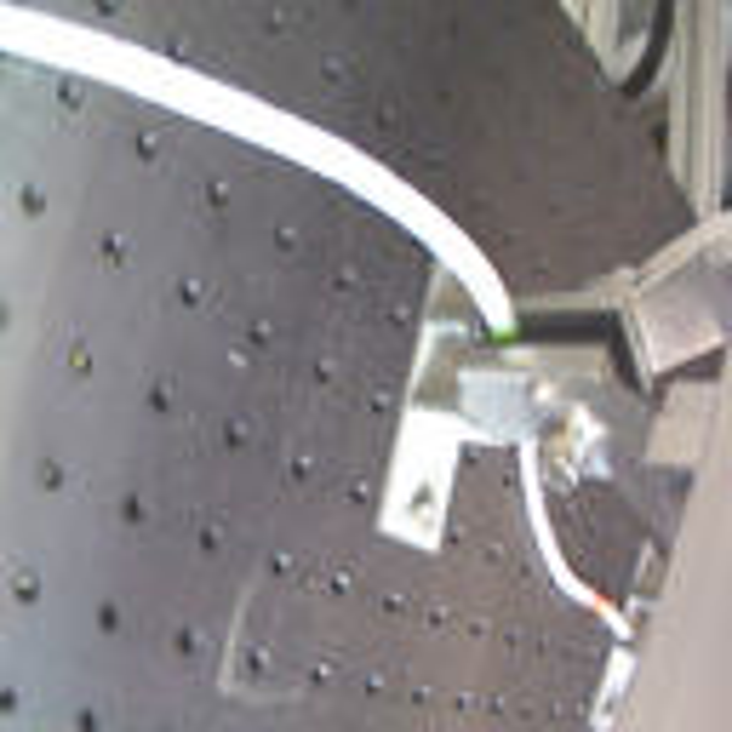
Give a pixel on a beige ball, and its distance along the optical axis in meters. Not in this picture
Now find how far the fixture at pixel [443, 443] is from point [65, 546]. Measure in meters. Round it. 0.14 m
